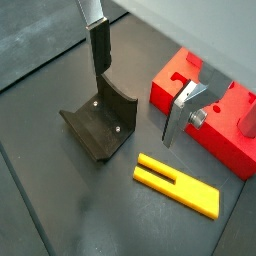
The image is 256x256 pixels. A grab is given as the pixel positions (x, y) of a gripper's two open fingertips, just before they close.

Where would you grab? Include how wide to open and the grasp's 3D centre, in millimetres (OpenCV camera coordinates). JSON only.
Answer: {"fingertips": [[170, 206], [177, 167]], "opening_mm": 61, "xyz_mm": [91, 81, 288]}

